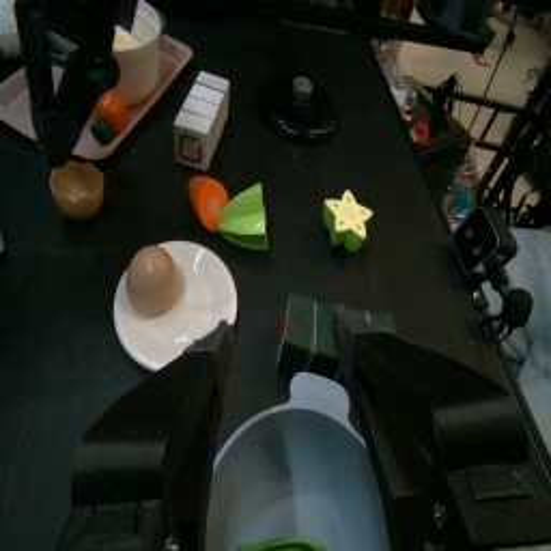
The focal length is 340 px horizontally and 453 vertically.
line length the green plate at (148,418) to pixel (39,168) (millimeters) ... not in the image
